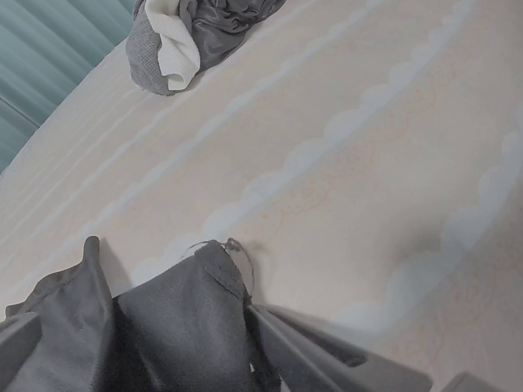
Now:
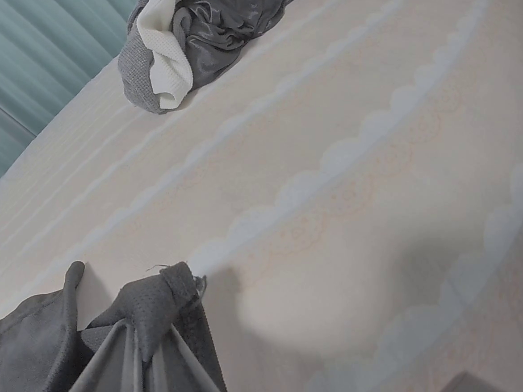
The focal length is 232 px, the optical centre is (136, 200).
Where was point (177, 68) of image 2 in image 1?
[185, 51]
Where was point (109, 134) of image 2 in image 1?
[117, 117]
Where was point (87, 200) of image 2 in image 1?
[99, 180]
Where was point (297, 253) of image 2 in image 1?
[306, 211]
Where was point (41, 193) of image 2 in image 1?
[50, 178]
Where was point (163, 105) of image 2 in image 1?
[171, 86]
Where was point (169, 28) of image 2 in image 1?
[176, 13]
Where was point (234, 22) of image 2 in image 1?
[239, 6]
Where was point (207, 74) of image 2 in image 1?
[214, 56]
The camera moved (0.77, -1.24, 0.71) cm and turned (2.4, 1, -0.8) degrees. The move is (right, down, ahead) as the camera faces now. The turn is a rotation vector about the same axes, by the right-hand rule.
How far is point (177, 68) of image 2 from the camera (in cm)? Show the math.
Match in image 1: (185, 51)
Lens distortion: too large to triangulate
Depth by eye ≈ 21.9 cm
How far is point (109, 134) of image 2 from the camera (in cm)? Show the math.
Match in image 1: (117, 117)
Lens distortion: small
Corrected for the turn = (117, 117) rotated by (-2.4, -1, 0.8) degrees = (114, 127)
Shift in y = 127 − 134 = -7 px, too small to triangulate
Depth by eye ≈ 33.1 cm
